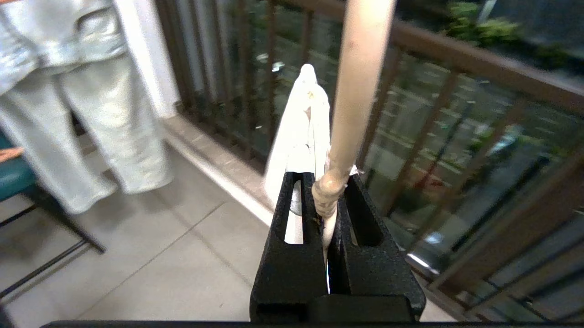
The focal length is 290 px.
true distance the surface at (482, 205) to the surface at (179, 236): 1222mm
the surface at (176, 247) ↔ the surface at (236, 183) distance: 411mm
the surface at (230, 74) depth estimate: 1104mm
